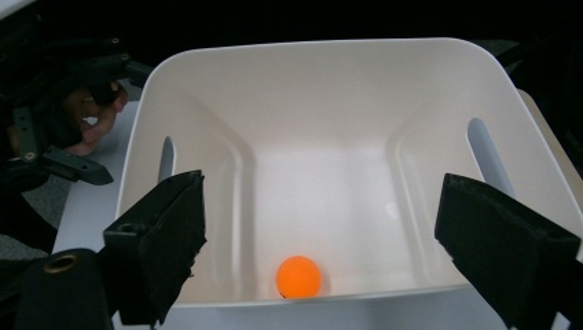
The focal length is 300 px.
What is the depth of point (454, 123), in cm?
27.2
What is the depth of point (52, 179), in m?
1.060
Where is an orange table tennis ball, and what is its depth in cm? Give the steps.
Pixel: (299, 278)
Opposite edges: (277, 277), (321, 277)
Size in the image = 321 − 277 = 44 px
Real size ≈ 4.1 cm
Distance from the camera = focal length × real size ÷ size in the image = 300 × 4.1 ÷ 44 = 28.0 cm
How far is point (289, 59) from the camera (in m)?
0.239
